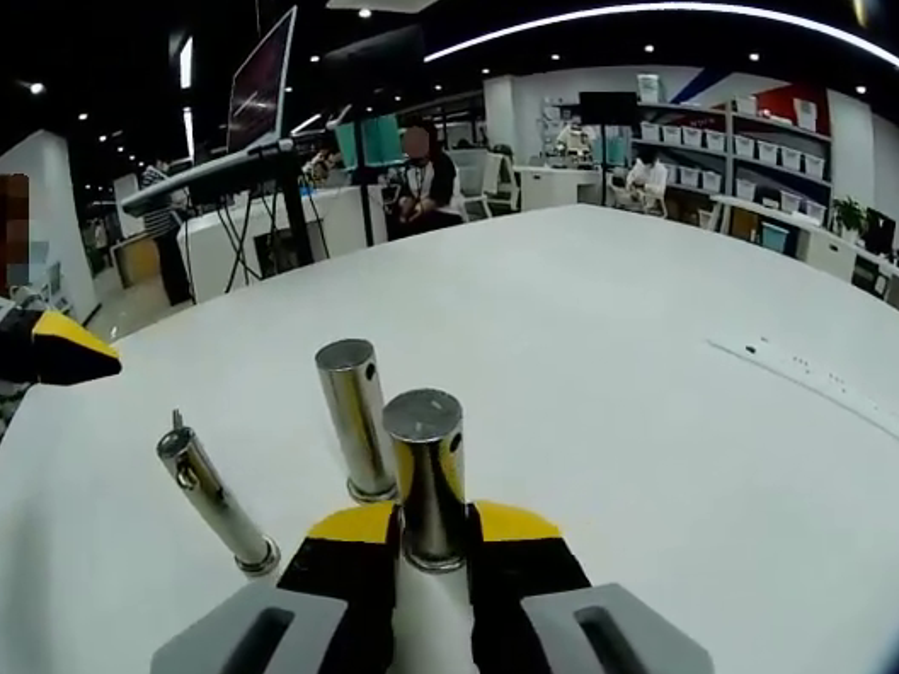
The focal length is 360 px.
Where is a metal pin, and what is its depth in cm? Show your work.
Position in the image: (423, 421)
Endpoints: (398, 482), (461, 479)
Size in the image = √((461 − 398)² + (482 − 479)²) = 63 px
Physical size ≈ 1.6 cm
Depth = focal length × physical size / size in the image = 360 × 1.6 / 63 = 9.1 cm
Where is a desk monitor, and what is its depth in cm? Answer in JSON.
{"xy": [257, 97], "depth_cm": 46.2}
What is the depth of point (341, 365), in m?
0.109
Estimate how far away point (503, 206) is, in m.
3.098
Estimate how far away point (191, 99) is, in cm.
323.0
